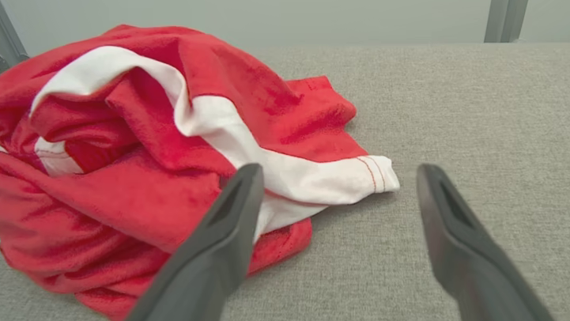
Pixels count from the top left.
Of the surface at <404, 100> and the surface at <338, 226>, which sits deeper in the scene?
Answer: the surface at <404, 100>
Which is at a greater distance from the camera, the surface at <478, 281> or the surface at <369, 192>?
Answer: the surface at <369, 192>
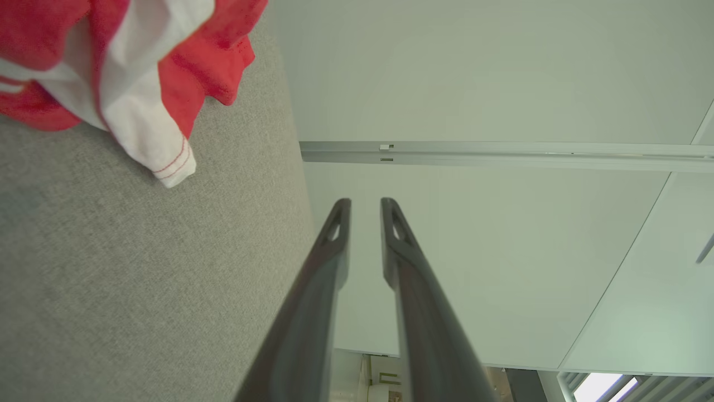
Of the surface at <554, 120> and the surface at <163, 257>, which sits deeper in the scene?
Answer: the surface at <554, 120>
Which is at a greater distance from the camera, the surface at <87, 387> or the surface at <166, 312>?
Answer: the surface at <166, 312>
